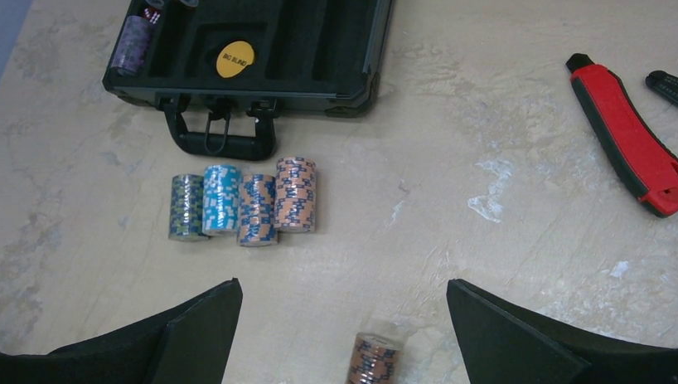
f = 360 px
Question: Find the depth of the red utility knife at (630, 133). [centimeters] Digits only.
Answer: 28.4

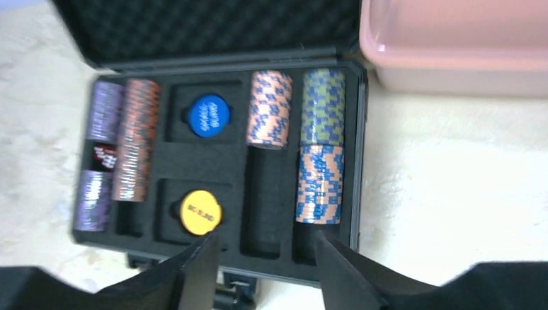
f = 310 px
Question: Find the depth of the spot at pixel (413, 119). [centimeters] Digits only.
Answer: 31.2

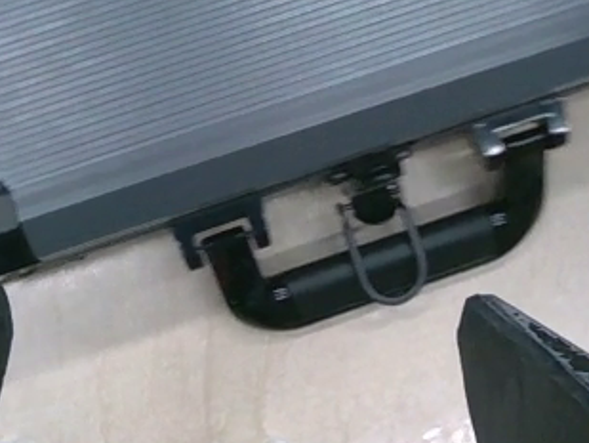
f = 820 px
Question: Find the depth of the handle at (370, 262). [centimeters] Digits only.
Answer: 34.0

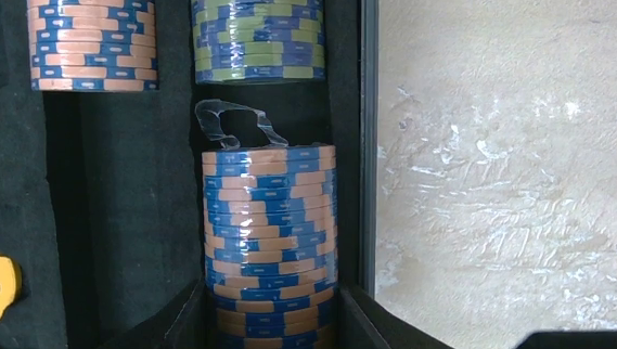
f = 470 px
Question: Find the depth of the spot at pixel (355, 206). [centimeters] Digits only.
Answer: 15.1

